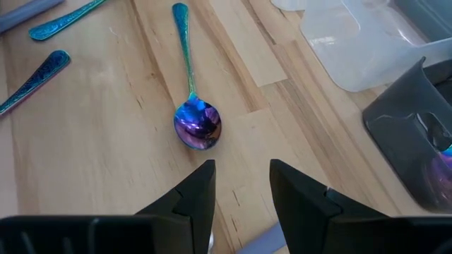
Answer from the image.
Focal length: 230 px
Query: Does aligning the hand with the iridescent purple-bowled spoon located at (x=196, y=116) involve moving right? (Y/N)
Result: N
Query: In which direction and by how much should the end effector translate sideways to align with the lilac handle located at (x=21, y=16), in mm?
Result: left by 225
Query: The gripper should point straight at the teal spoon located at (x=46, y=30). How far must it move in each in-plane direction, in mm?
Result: left by 201 and up by 68
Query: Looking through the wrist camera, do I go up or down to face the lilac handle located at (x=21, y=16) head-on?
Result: up
